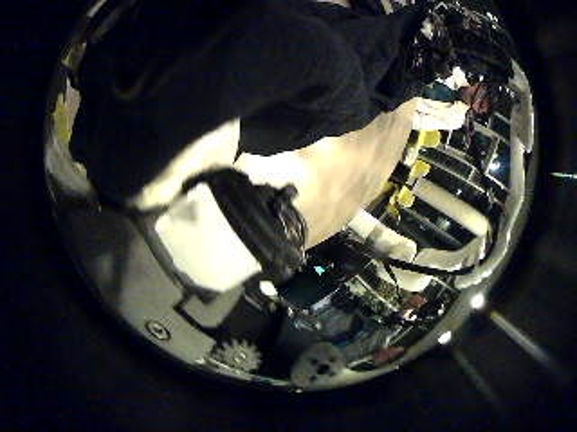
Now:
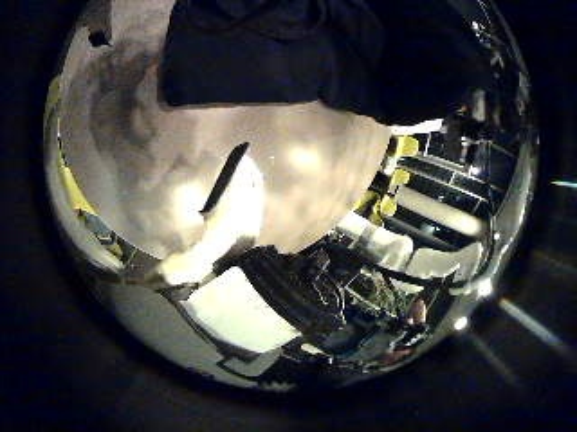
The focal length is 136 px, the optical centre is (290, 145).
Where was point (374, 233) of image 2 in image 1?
[381, 234]
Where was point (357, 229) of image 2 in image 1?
[366, 229]
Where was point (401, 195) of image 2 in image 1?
[419, 187]
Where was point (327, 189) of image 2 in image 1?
[335, 200]
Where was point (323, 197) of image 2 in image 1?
[331, 206]
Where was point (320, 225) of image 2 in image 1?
[328, 228]
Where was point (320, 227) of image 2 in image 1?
[328, 229]
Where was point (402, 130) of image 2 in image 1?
[423, 126]
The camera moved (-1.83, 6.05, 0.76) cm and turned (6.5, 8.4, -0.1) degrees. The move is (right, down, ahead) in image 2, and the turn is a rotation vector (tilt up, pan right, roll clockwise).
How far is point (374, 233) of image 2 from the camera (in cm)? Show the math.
Match in image 1: (381, 234)
Lens distortion: too large to triangulate
Estimated depth ≈ 37.9 cm
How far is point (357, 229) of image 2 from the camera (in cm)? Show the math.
Match in image 1: (366, 229)
Lens distortion: too large to triangulate
Estimated depth ≈ 41.7 cm
